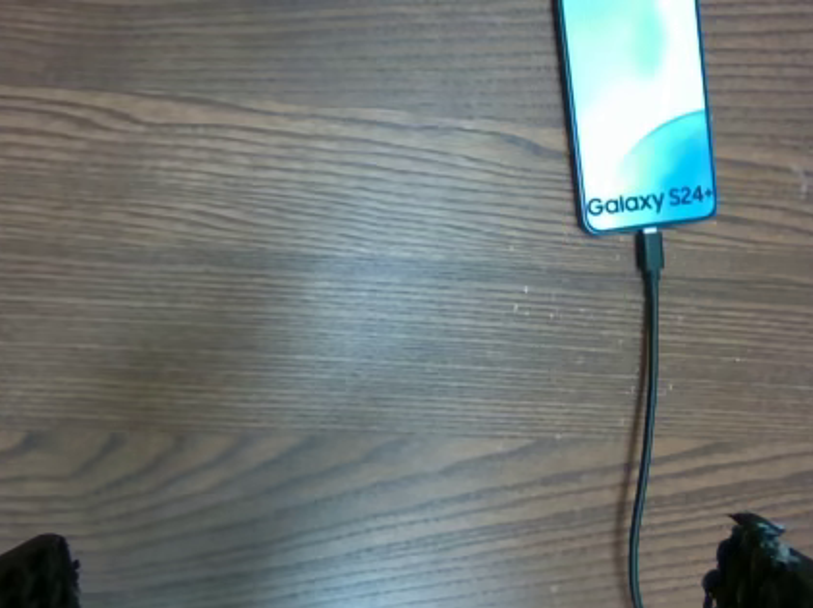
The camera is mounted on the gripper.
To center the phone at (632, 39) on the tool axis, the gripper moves 5 inches right and 3 inches up.
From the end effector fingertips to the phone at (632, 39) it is 13 inches.
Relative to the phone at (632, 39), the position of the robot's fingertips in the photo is lower.
